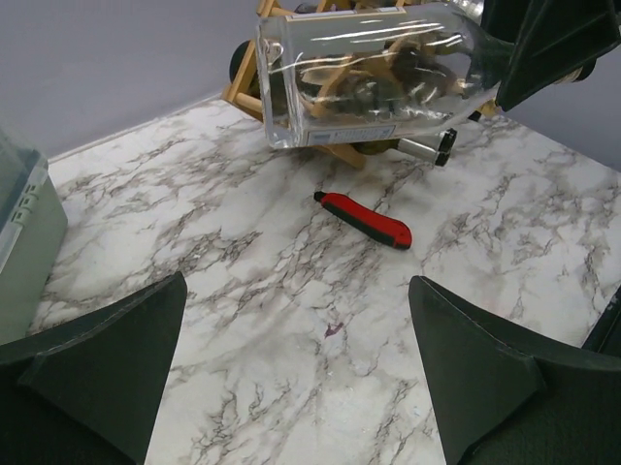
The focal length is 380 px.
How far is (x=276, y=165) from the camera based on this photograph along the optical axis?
0.61 m

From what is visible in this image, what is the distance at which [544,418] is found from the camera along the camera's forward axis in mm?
64

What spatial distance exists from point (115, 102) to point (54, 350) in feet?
2.19

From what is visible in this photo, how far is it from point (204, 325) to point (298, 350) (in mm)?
111

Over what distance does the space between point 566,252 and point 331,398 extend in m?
0.39

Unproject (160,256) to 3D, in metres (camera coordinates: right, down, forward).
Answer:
(-0.197, 0.025, 0.488)

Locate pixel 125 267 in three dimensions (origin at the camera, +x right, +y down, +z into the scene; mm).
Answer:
(-235, 38, 473)

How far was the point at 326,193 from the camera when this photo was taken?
0.57 m

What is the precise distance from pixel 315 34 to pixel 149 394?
0.735 ft

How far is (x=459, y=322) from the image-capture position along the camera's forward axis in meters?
0.10

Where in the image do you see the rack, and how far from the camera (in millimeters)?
(243, 92), 446 millimeters

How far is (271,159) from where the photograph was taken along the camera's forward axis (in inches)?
24.57

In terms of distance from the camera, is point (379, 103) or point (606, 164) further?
point (606, 164)

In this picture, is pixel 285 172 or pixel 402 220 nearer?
pixel 402 220

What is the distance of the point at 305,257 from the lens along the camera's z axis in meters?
0.50

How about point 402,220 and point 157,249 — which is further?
point 402,220

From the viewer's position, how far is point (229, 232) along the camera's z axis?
1.701 feet

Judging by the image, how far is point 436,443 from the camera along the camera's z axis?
36.4cm
